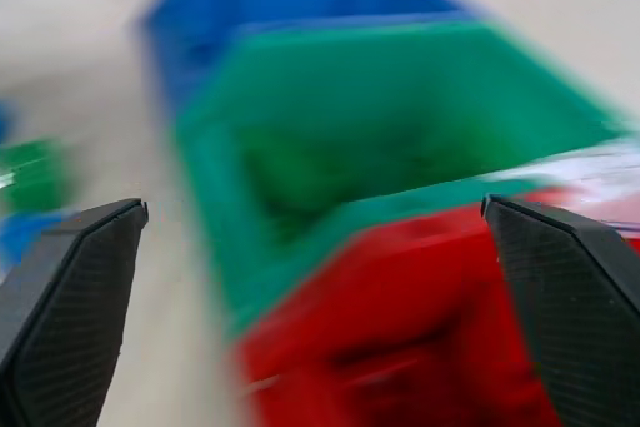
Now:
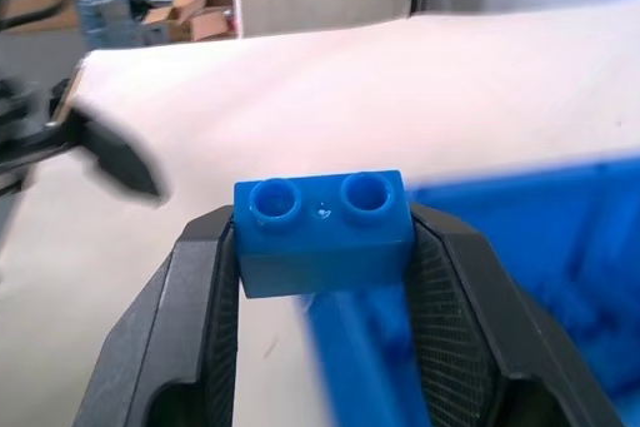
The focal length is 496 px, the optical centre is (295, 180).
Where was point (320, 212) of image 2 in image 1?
moved
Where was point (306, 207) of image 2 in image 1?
moved
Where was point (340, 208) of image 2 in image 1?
moved
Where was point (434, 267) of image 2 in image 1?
on the gripper
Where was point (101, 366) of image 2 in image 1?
on the gripper
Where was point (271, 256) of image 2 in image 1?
moved
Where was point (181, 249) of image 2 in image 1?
on the gripper
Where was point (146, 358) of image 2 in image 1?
on the gripper
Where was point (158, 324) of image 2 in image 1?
on the gripper
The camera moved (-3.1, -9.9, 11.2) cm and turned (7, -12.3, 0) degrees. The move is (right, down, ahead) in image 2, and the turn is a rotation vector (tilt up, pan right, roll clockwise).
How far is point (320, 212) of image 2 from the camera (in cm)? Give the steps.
Match in image 1: it moved, so can't triangulate
Depth by eye ≈ 9.0 cm
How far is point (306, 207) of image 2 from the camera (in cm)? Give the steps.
Match in image 1: it moved, so can't triangulate
Depth by eye ≈ 9.1 cm
